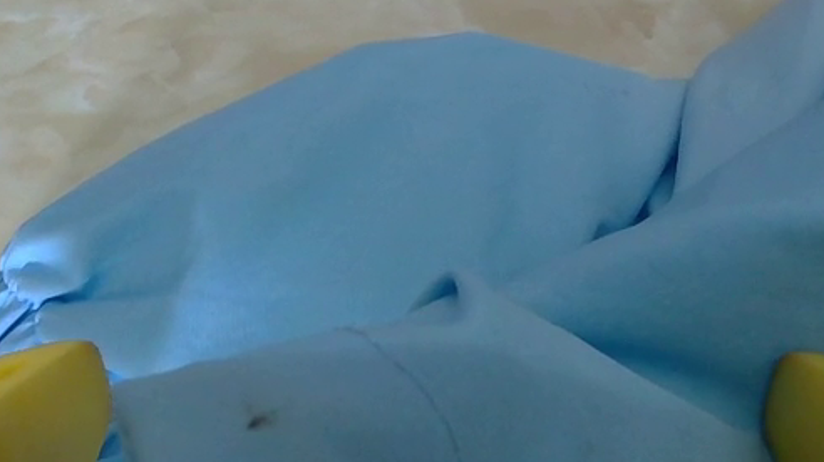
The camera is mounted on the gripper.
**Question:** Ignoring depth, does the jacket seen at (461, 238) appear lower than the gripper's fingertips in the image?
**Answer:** no

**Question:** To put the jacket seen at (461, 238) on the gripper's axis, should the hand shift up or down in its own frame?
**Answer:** down

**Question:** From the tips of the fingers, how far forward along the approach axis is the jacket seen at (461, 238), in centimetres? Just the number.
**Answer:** 6.9

